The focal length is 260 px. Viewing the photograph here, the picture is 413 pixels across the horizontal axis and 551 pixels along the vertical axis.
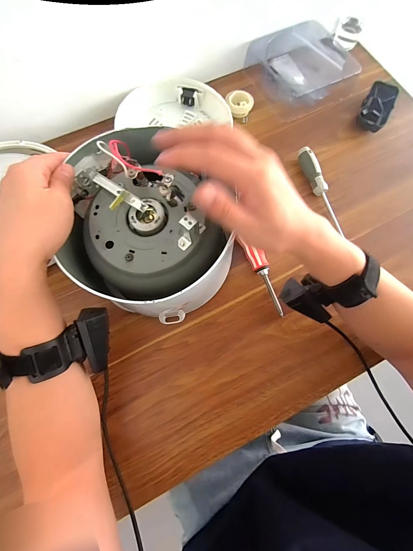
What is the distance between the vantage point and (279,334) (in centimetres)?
38.3

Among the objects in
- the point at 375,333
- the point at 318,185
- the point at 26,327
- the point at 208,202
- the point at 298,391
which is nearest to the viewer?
the point at 208,202

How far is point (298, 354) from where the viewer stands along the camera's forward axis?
377 millimetres

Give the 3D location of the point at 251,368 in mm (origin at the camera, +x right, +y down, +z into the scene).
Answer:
(65, 135, 371)

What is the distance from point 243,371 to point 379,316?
190 mm

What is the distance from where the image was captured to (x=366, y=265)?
0.886 feet

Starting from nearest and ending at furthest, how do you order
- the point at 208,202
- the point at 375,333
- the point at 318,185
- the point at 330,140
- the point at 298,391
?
the point at 208,202 < the point at 375,333 < the point at 298,391 < the point at 318,185 < the point at 330,140

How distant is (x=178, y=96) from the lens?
0.50 meters

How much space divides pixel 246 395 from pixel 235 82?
61.9 centimetres

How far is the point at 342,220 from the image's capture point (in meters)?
0.44

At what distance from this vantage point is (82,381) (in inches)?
11.35

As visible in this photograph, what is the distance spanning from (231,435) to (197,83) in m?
0.60

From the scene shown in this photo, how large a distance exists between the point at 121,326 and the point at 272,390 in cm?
24.0

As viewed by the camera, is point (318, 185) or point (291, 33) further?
point (291, 33)

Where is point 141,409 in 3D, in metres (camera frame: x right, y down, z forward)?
(-0.087, 0.181, 0.347)

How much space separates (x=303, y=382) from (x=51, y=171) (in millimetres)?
414

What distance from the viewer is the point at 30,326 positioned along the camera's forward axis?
0.24m

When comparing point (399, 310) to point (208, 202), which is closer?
point (208, 202)

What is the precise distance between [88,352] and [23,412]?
0.248 feet

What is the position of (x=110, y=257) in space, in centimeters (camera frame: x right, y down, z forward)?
(-10.7, -2.0, 28.4)

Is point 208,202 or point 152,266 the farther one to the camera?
point 152,266

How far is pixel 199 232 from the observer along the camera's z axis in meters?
0.28

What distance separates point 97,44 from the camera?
735mm
